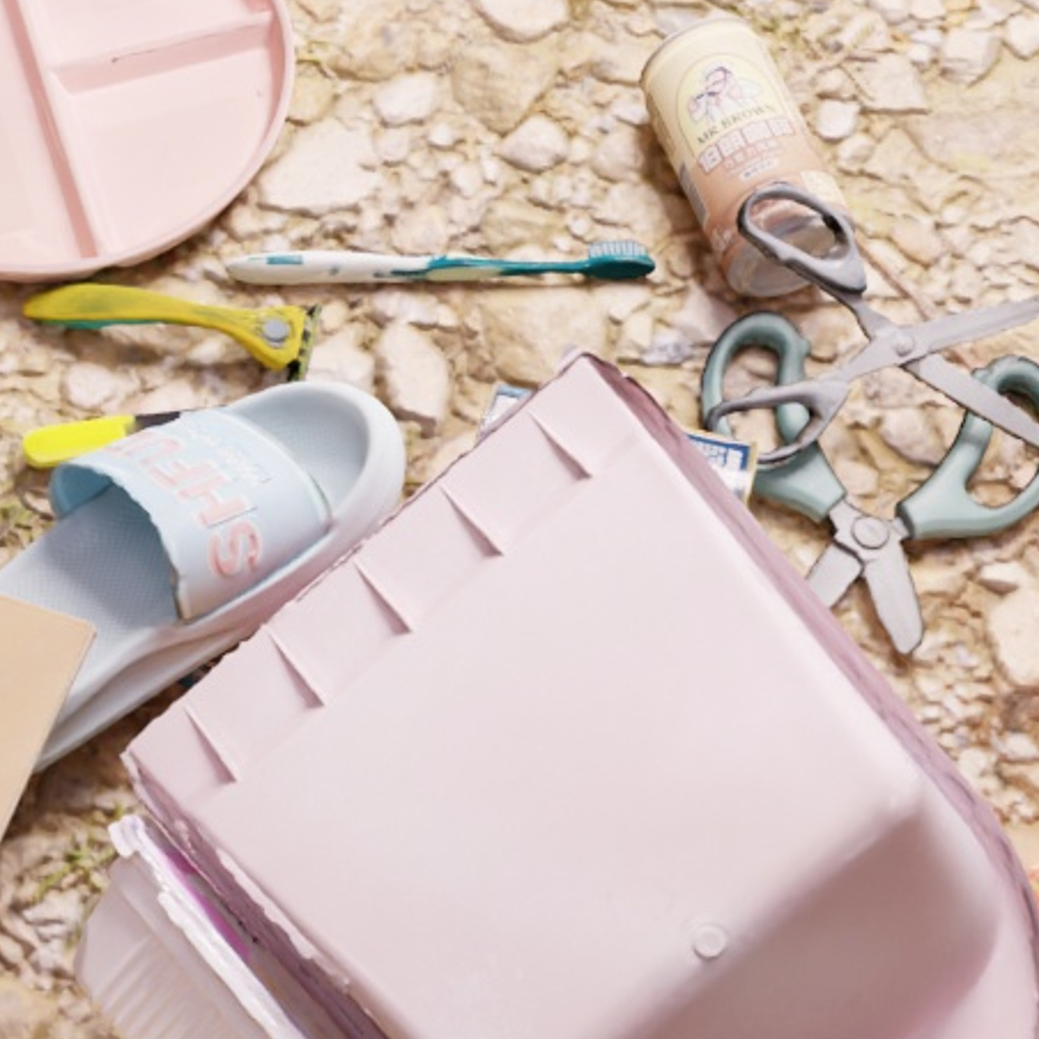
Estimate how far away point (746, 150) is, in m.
0.900
